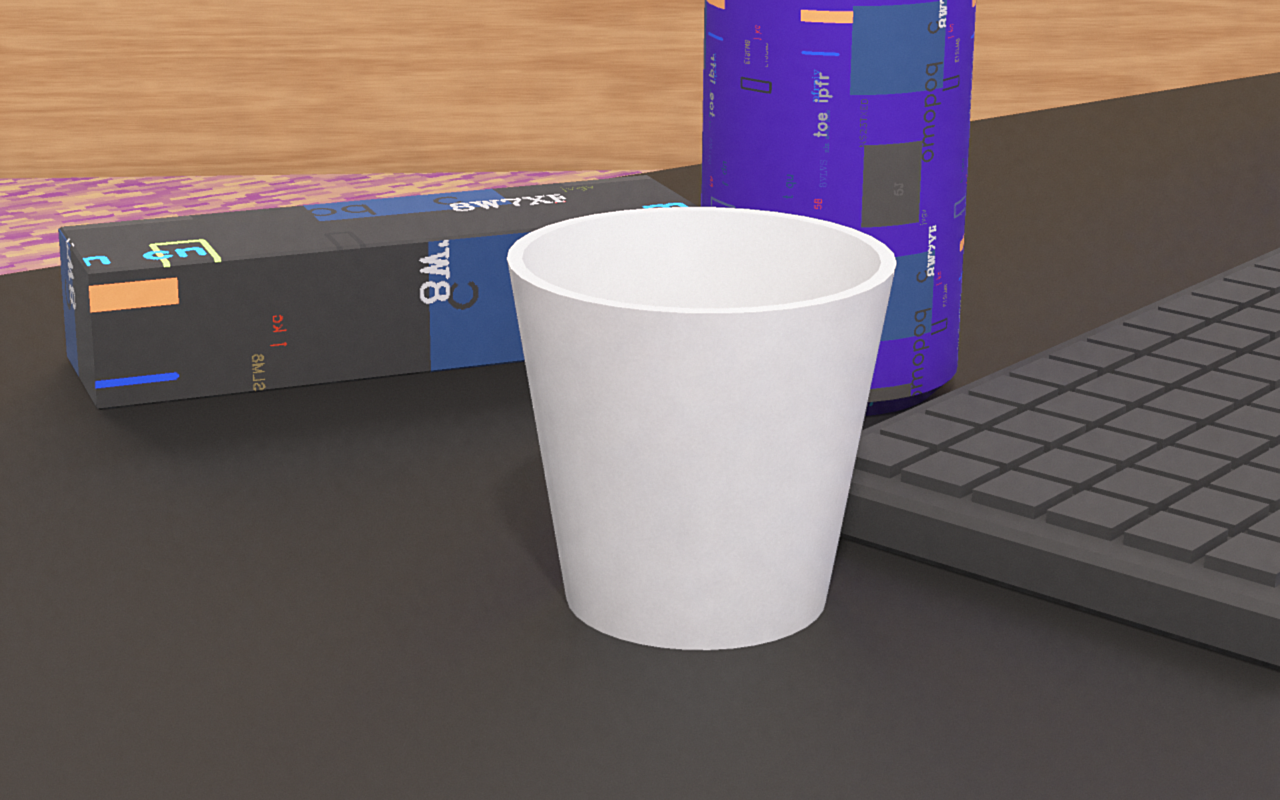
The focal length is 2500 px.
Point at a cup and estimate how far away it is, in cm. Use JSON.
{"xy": [699, 412], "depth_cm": 48.6}
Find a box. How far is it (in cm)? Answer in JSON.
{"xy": [310, 289], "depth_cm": 66.0}
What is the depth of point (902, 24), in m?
0.612
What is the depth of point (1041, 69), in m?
3.470
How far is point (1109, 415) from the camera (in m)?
0.602
